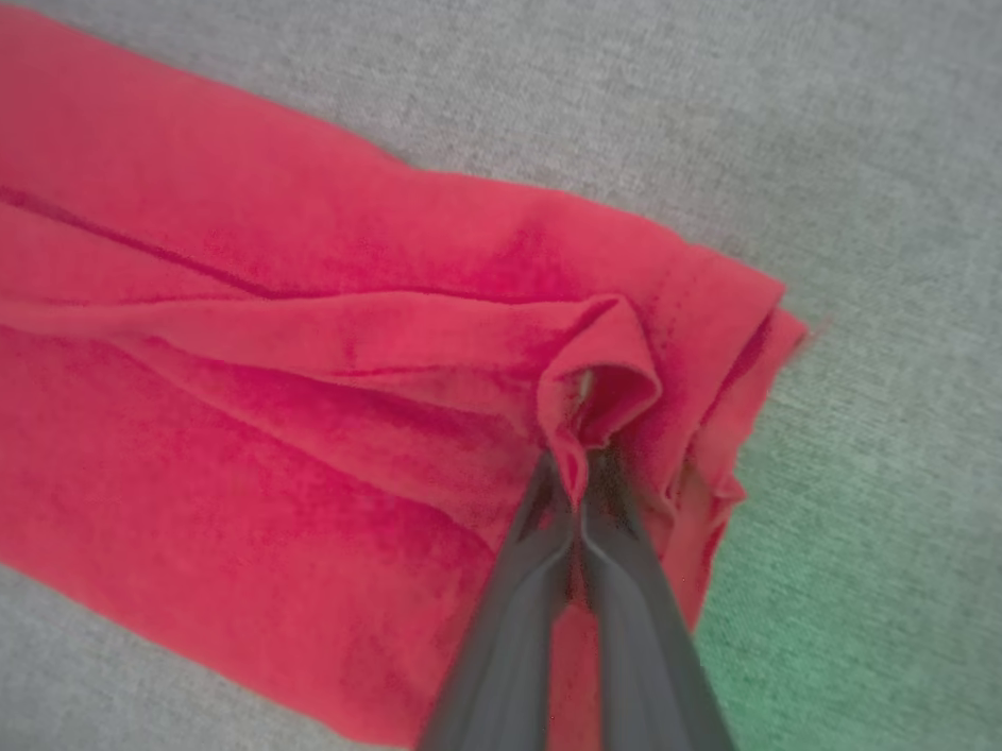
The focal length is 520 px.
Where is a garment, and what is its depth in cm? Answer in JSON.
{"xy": [254, 338], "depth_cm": 10.4}
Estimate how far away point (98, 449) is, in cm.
11.1
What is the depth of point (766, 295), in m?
0.09
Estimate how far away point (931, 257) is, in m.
0.11
